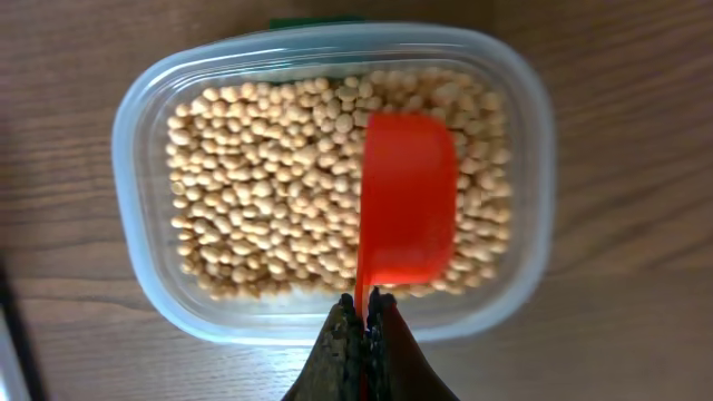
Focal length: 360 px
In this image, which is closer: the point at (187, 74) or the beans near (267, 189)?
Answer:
point at (187, 74)
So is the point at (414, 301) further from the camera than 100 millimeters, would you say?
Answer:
yep
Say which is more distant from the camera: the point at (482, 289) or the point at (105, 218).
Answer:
point at (105, 218)
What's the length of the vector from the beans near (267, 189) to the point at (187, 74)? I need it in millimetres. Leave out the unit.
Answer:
53
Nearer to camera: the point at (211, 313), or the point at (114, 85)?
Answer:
point at (211, 313)
